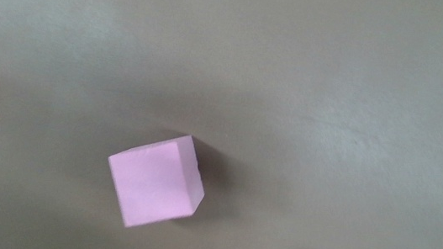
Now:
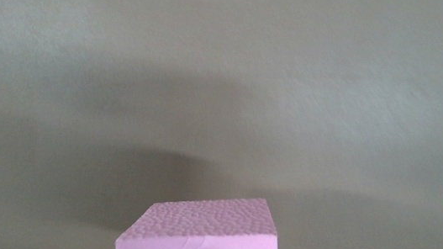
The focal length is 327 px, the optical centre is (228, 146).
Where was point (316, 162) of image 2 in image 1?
[267, 180]
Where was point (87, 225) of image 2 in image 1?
[76, 196]
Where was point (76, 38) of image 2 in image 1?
[97, 48]
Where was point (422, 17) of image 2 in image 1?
[368, 79]
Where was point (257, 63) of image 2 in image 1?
[233, 92]
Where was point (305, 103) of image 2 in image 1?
[265, 130]
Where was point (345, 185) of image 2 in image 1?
[287, 203]
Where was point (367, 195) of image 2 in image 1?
[305, 214]
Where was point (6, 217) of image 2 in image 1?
[14, 178]
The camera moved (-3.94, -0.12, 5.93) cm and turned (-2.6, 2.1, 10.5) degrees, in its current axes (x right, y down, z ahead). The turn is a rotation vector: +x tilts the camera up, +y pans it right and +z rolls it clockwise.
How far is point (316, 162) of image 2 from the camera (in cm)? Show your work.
Match in image 1: (267, 180)
Lens distortion: small
With the camera's turn undone = (267, 180) rotated by (2.6, -2.1, -10.5) degrees = (259, 159)
Parallax in x = 259 - 316 = -57 px
Pixels from centre = 259 - 228 = 31 px
Depth = (focal length * move right - pixels from centre * move ahead) / parallax = (327 * (-3.94) - 31 * 5.93) / (-57) = (-1288.38 - 183.83) / (-57) = -1472.21 / (-57) = 25.8 cm
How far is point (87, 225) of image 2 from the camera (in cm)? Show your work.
Match in image 1: (76, 196)
Lens distortion: small
With the camera's turn undone = (76, 196) rotated by (2.6, -2.1, -10.5) degrees = (73, 210)
Parallax in y = 210 - 225 = -15 px
Pixels from centre = 210 - 146 = 64 px
Depth = (focal length * move down - pixels from centre * move ahead) / parallax = (327 * (-0.12) - 64 * 5.93) / (-15) = (-39.24 - 379.52) / (-15) = -418.76 / (-15) = 27.9 cm
